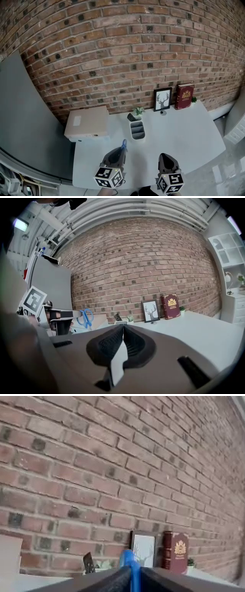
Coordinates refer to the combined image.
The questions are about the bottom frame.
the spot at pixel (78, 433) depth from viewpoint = 47.4cm
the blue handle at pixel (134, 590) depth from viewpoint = 10.1cm
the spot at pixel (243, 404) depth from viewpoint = 131.5cm
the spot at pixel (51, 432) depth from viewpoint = 42.8cm
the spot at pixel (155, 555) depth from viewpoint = 63.2cm
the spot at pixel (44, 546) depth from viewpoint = 42.8cm
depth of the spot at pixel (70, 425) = 45.8cm
